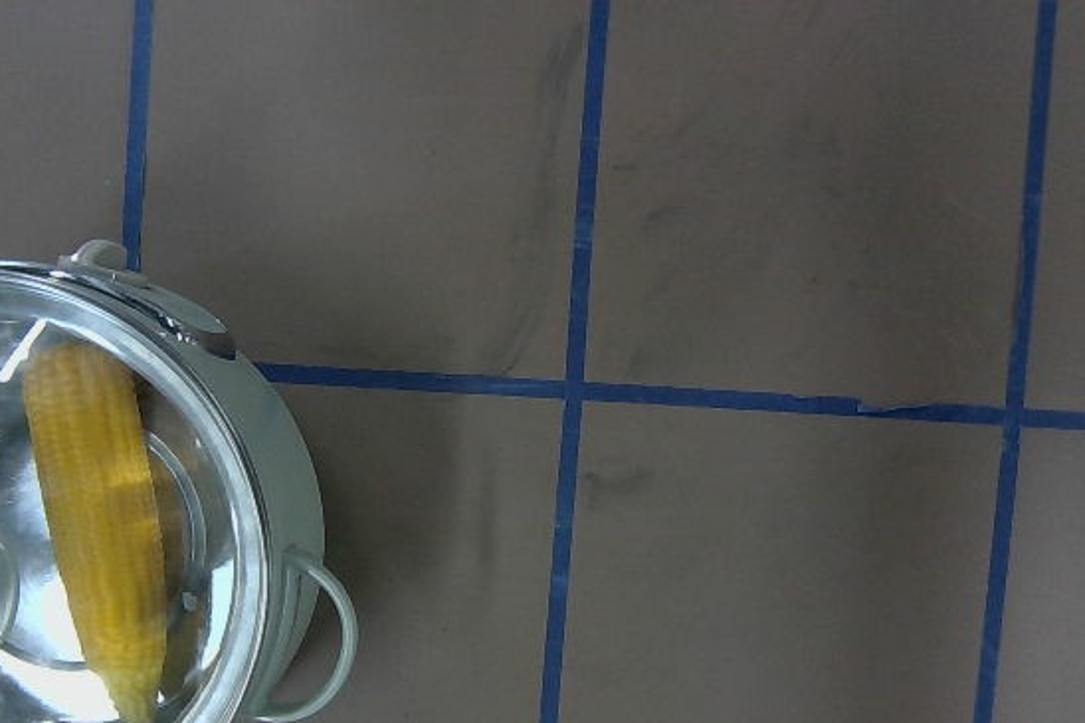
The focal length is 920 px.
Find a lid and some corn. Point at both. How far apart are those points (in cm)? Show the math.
Lid: at (44, 539), depth ≈ 41.8 cm
Corn: at (80, 391), depth ≈ 39.2 cm
Gap across the image ≈ 7.1 cm
Depth gap = 41.8 - 39.2 = 2.6 cm
Distance = √(gap across the image² + depth gap²) = √(7.1² + 2.6²) = 7.6 cm
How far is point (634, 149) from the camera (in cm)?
47.5
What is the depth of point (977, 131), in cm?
47.1
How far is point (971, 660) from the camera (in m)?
0.490
